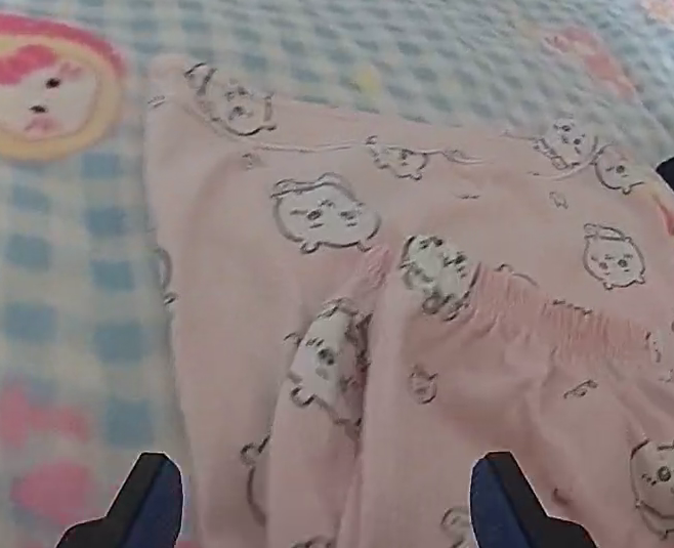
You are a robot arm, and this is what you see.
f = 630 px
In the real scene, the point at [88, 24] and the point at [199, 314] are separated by 219 mm, point to point.
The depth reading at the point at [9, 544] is 129 mm.
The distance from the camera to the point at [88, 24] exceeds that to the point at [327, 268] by 96 mm.
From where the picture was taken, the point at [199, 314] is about 194 mm away.
